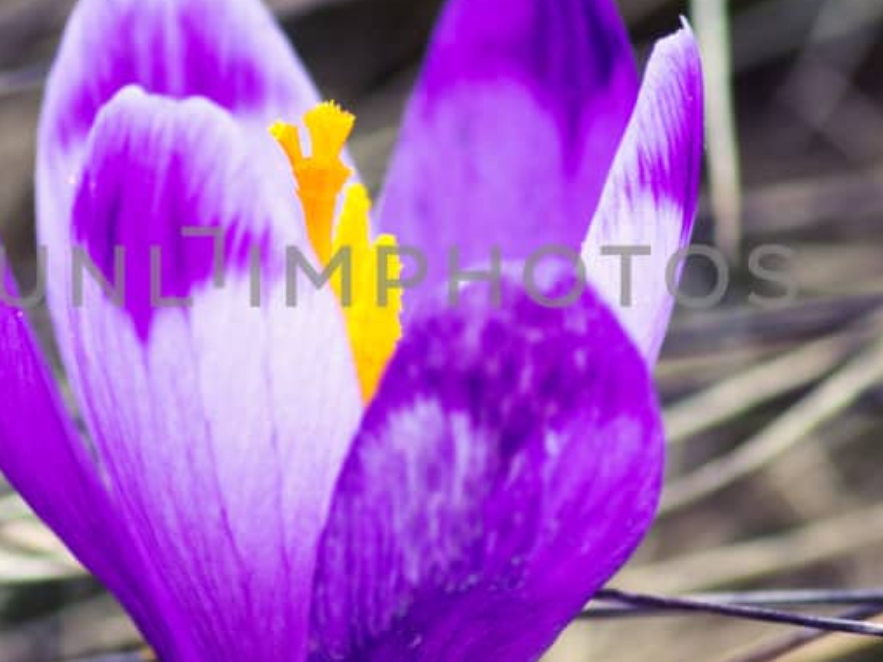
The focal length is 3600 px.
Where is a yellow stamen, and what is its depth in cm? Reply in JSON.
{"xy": [346, 238], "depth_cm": 16.9}
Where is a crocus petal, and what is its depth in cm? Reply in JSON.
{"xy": [213, 416], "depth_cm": 15.8}
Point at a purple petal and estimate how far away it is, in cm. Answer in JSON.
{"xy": [452, 587], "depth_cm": 15.5}
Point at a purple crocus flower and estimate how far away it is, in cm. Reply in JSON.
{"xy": [325, 383], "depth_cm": 15.8}
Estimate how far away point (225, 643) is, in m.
0.162
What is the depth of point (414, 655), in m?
0.158
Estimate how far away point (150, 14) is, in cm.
18.4
